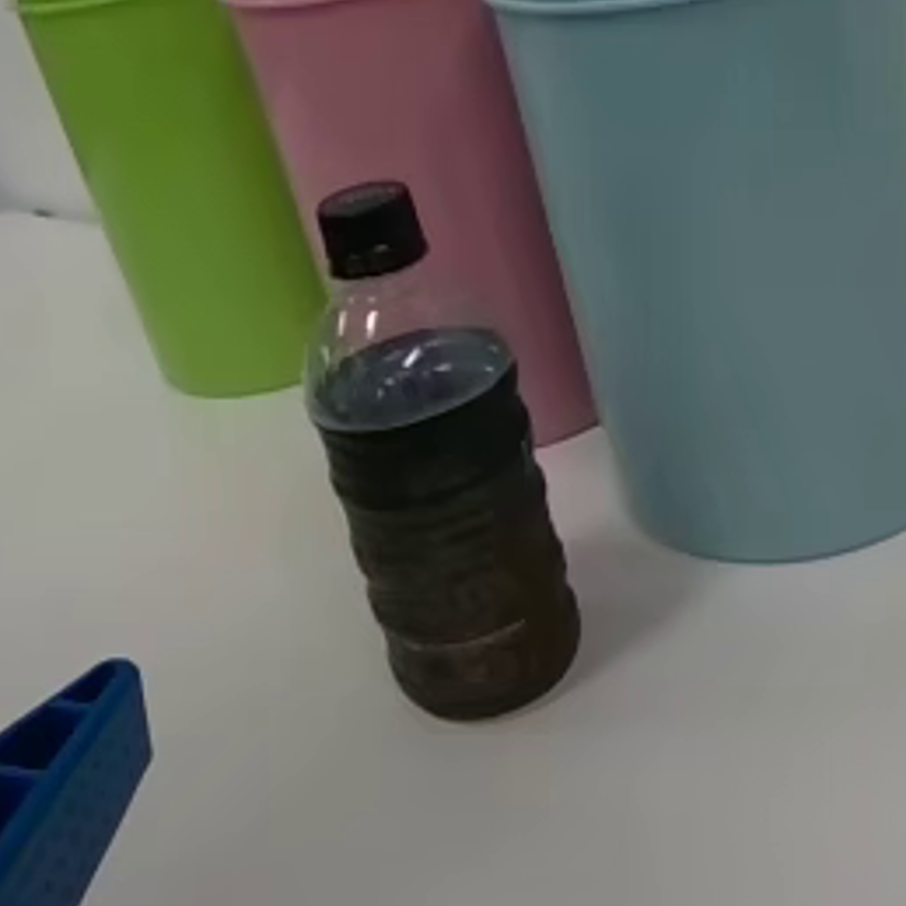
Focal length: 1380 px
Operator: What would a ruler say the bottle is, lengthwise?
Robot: I'd guess 18.4 cm.
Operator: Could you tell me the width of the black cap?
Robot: Somewhere near 3.0 cm.
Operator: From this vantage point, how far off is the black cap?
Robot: 41.8 cm from the camera.
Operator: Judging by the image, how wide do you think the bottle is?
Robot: It measures about 6.3 cm.
